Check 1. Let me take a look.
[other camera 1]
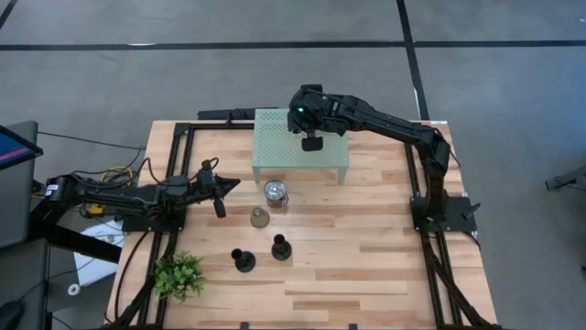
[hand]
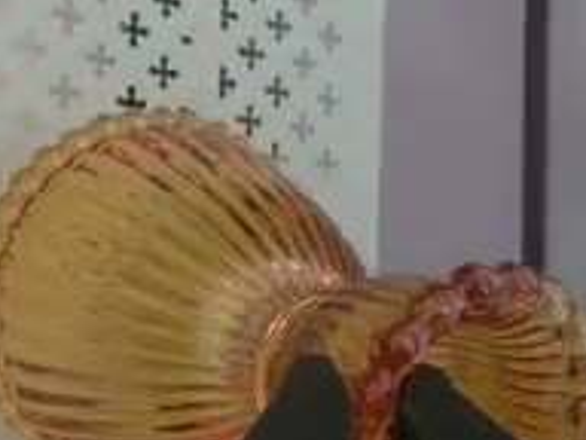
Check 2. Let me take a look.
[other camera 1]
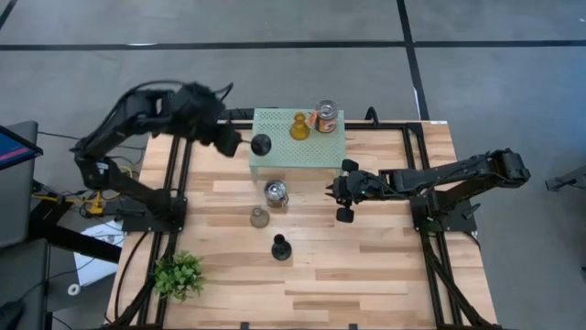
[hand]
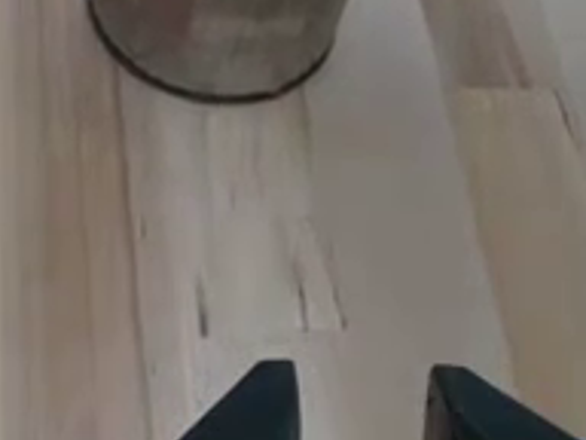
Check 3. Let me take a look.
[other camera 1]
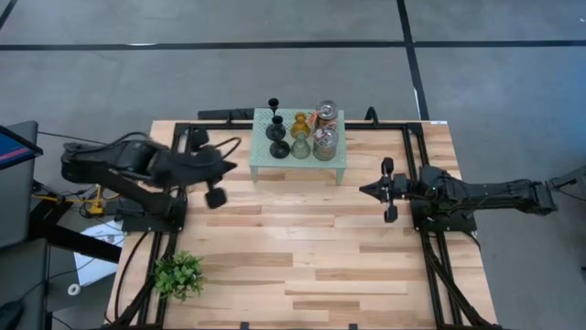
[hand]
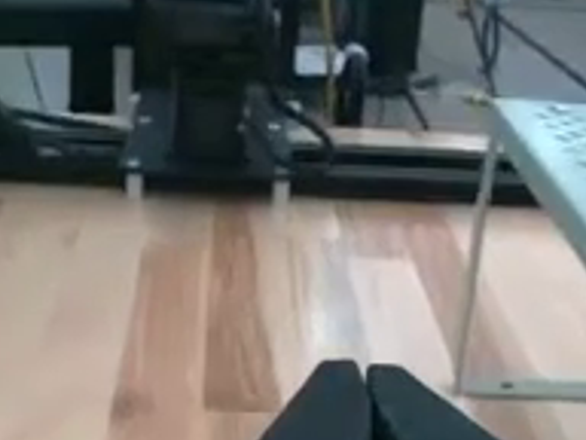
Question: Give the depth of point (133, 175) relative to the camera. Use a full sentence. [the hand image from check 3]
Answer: In camera coordinates, point (133, 175) has a depth of 2.3 ft.

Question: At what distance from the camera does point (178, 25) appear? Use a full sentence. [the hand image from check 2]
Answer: Point (178, 25) has a depth from the camera of 0.8 ft.

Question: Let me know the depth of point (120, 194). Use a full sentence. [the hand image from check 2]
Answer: Point (120, 194) has a depth from the camera of 0.9 ft.

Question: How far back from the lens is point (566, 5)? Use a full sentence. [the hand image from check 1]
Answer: From the look of it, point (566, 5) is 6.9 ft from the camera.

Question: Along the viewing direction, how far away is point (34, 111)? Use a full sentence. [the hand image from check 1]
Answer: Point (34, 111) lies at roughly 0.7 ft from the camera.

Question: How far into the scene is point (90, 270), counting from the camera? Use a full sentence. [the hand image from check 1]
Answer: The image puts point (90, 270) at a depth of 0.5 ft.

